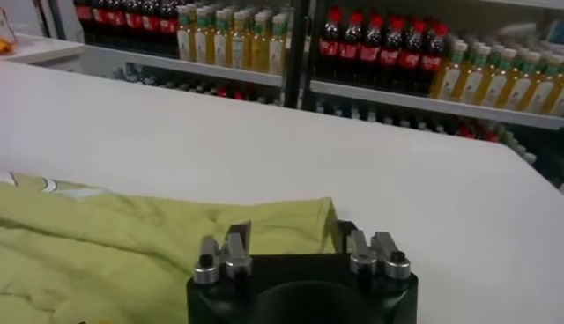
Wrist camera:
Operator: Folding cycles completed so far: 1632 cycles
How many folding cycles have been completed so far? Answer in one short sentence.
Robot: So far, 1632 folding cycles have been completed.
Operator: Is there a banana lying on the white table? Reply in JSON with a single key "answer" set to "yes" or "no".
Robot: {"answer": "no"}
Operator: From this vantage point, how far off is the spot at pixel x=283, y=207 (mm)? Answer in JSON.
Robot: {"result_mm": 340}
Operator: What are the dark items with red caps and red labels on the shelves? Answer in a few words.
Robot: Bottles of cola
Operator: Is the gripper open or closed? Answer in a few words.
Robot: It is open.
Operator: Please report the distance between the lens and the corner there @ x=300, y=224. Answer in mm. Answer in JSON.
Robot: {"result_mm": 319}
